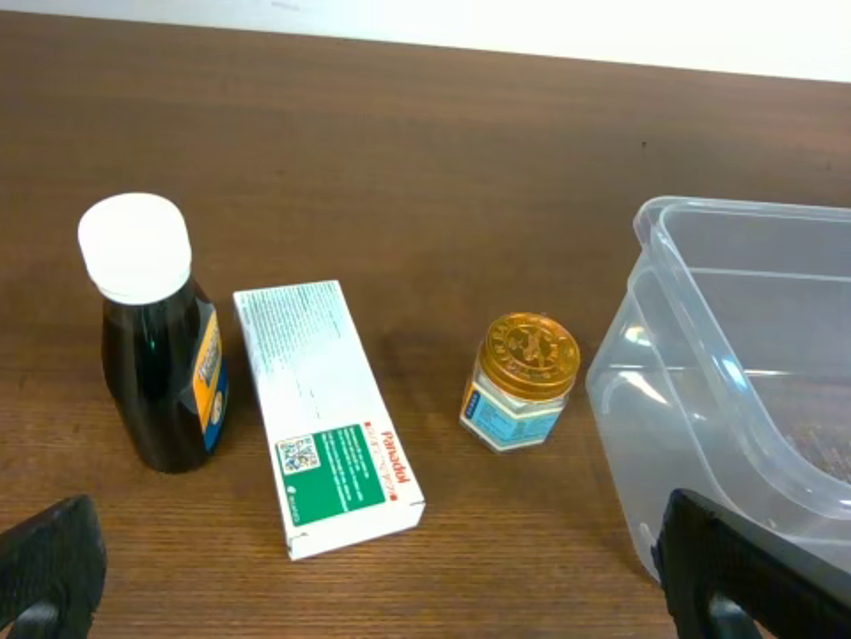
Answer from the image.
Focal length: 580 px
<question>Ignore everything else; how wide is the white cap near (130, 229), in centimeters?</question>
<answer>3 centimeters.</answer>
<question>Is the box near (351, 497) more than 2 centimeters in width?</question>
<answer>Yes.</answer>
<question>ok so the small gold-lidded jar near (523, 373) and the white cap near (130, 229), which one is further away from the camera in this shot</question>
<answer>The small gold-lidded jar.</answer>
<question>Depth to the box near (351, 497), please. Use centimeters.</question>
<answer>21 centimeters.</answer>
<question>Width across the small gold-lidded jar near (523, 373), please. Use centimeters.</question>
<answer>4 centimeters.</answer>
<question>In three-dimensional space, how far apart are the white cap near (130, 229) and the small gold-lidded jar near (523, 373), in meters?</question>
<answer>0.15 meters.</answer>
